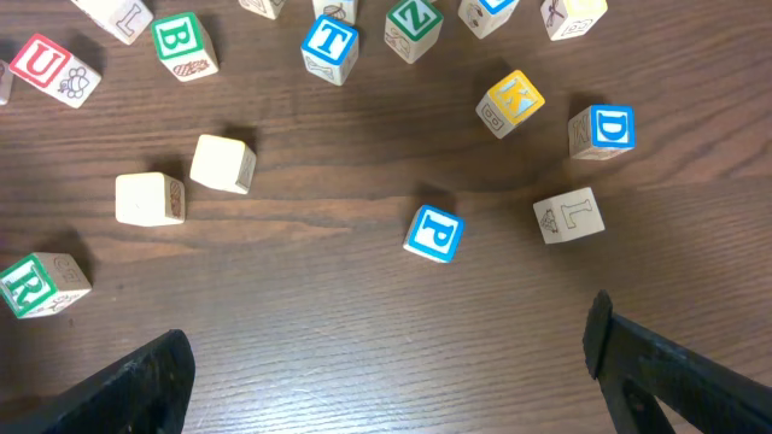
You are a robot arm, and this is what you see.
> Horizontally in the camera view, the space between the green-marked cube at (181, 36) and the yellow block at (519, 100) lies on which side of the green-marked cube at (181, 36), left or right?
right
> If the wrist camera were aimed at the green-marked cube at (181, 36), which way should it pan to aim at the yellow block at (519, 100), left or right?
right
